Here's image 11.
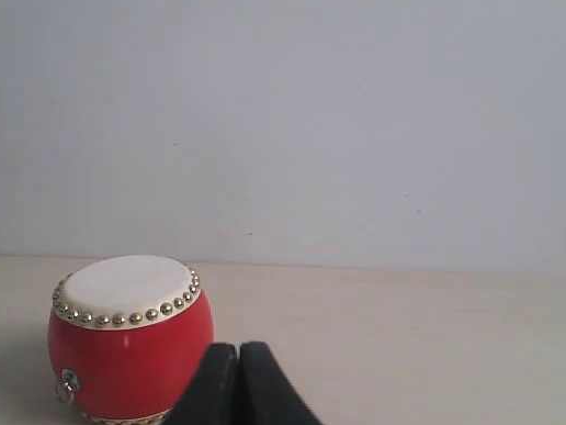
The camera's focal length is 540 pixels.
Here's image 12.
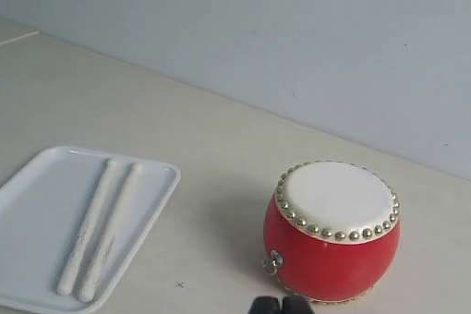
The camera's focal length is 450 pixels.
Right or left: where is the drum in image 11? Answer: left
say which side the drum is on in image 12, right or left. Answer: right
